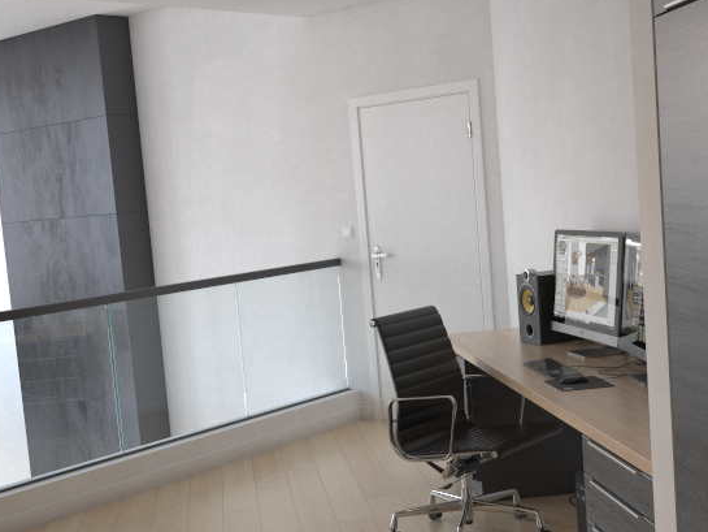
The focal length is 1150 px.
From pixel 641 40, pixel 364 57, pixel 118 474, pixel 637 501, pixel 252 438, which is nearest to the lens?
pixel 641 40

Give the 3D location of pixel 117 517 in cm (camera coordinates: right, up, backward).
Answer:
(-121, -128, -575)

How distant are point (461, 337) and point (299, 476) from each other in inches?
48.4

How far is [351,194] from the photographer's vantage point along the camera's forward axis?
25.1 feet

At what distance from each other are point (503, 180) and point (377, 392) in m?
1.71

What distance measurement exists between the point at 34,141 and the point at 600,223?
5440 mm

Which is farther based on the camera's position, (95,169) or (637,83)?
(95,169)

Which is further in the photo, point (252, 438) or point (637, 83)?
point (252, 438)

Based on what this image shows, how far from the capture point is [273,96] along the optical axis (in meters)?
7.99

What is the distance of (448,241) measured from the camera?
7.22m

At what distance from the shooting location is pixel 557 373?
4.58 metres

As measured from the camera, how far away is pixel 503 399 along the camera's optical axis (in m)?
5.53

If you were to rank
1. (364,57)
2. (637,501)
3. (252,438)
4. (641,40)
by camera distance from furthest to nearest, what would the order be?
1. (364,57)
2. (252,438)
3. (637,501)
4. (641,40)

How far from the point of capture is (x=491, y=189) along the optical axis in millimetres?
7000

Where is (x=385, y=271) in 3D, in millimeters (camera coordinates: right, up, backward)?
(200, -36, -7548)

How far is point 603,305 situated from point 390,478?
5.98ft

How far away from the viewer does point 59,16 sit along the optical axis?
27.8 feet

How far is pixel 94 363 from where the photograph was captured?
20.1ft

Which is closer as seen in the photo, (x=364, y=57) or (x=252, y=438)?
(x=252, y=438)

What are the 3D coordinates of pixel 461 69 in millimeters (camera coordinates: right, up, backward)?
(640, 1170, -7047)

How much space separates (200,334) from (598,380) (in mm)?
2970

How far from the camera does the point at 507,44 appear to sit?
6.58 metres

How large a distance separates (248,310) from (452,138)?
163cm
